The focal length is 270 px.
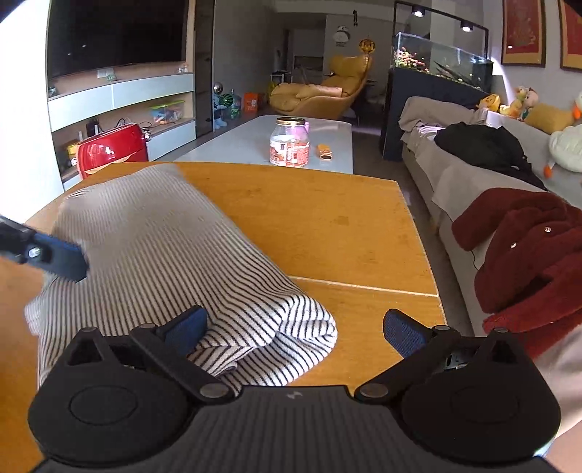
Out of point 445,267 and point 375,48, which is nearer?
point 445,267

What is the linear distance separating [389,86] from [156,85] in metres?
2.089

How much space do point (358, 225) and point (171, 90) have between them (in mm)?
2568

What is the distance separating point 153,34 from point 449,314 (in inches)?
112.40

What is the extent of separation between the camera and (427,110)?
180.0 cm

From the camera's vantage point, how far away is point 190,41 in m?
2.021

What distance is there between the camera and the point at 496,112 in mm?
1585

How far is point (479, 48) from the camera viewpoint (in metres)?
1.787

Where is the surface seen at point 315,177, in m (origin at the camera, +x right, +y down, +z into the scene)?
(0.033, -0.107, 0.413)

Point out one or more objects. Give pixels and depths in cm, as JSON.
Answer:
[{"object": "white coffee table", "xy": [255, 142], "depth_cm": 103.0}, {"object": "black garment", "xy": [480, 146], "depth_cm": 97.5}, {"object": "dark red fuzzy coat", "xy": [527, 247], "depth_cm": 41.3}, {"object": "jar", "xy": [289, 142], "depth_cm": 74.1}, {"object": "red box", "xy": [113, 149], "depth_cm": 65.2}, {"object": "grey sofa", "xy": [455, 175], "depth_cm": 98.1}]

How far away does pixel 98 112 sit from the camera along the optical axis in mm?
1356

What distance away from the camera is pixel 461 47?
7.279 ft

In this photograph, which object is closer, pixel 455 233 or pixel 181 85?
pixel 455 233

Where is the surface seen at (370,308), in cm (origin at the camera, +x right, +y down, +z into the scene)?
(5.9, 4.8, 20.3)

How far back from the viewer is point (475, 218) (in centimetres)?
70.7

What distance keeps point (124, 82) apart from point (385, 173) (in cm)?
216.8

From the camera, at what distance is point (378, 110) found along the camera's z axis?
4.168m

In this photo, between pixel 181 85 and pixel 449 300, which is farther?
pixel 181 85
